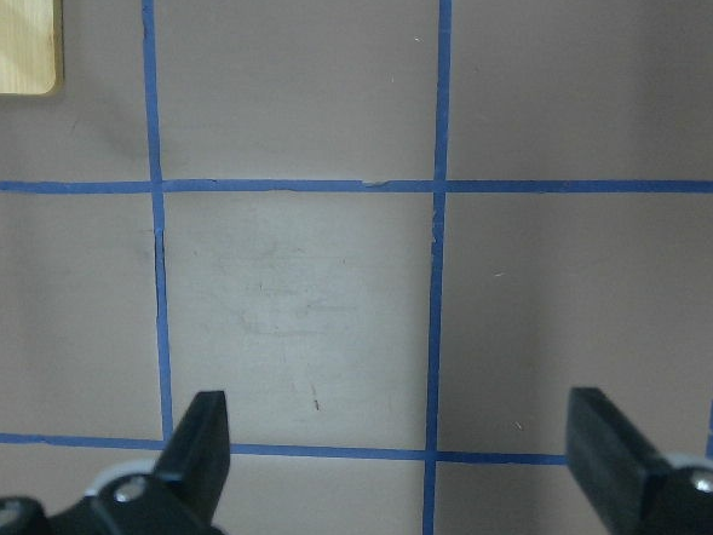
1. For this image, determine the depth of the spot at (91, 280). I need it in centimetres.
49.8
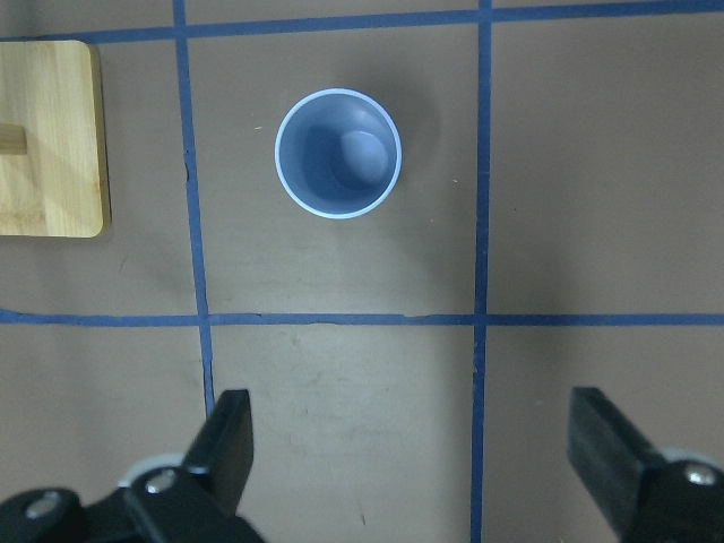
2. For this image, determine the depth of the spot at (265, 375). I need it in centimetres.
46.6
